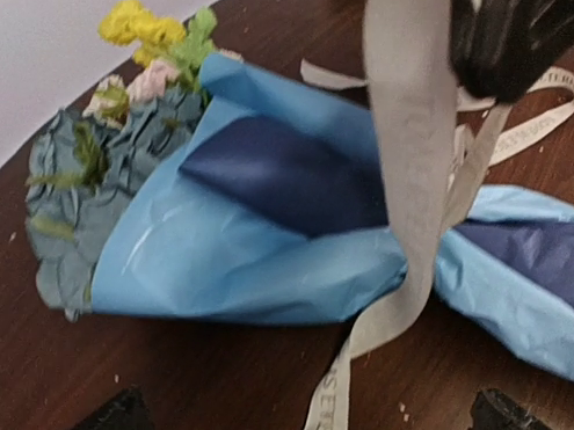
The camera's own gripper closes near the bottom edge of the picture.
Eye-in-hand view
> What's the spacing between the jaw tips and the blooms located at <146, 29>? [m]
0.405m.
> Does the wrap located at <239, 249> appear on the left or right relative to the tool tip?
Left.
> Still short of the wrap located at <239, 249> after the jaws advance 0.06m straight ahead?
Yes.
